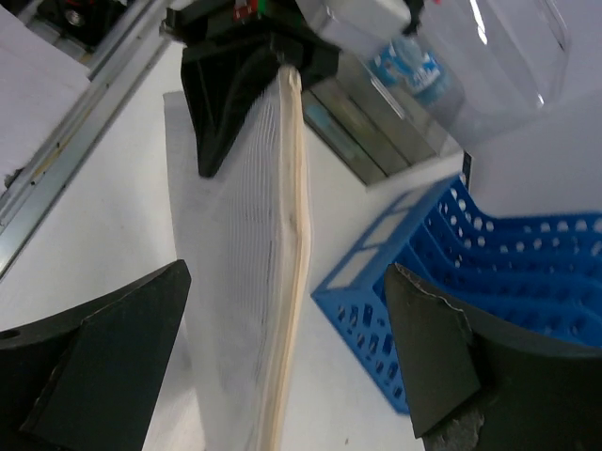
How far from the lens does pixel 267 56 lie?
0.177 metres

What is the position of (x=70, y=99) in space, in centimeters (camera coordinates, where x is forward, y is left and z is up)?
(42.2, 26.8, 15.3)

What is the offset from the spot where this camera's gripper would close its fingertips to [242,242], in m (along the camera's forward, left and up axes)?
(0.067, 0.028, 0.010)

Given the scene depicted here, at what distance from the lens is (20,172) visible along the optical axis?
38.0 cm

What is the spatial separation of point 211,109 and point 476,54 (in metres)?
0.537

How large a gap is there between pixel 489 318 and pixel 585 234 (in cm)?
52.2

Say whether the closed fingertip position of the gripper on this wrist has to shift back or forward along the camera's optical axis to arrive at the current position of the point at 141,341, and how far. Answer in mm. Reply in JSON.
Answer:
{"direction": "back", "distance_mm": 41}

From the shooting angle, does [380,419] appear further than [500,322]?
Yes

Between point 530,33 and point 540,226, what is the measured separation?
289 millimetres

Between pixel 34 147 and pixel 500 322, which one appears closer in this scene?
pixel 500 322

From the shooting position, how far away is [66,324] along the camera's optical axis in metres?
0.083

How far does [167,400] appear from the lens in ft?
1.358

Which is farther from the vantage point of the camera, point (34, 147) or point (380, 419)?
point (380, 419)

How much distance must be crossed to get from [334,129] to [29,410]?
583mm

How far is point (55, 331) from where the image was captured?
7.9cm

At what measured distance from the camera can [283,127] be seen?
0.179 meters

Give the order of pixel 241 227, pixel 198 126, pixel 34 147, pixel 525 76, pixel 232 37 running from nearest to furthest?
1. pixel 232 37
2. pixel 241 227
3. pixel 198 126
4. pixel 34 147
5. pixel 525 76

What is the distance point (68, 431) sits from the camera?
0.076m

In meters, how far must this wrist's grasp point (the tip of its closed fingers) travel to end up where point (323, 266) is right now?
0.434

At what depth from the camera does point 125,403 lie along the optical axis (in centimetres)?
9.9

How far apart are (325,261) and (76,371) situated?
515 mm

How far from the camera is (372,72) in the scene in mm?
499

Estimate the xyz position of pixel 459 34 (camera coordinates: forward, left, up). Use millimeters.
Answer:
(577, -250, 312)

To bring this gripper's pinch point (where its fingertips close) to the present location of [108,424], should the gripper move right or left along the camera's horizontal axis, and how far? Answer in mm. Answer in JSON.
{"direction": "left", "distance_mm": 42}

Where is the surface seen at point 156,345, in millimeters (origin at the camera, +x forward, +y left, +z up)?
(120, 47, -37)

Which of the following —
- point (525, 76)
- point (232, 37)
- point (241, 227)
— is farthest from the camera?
point (525, 76)

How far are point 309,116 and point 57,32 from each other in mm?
354
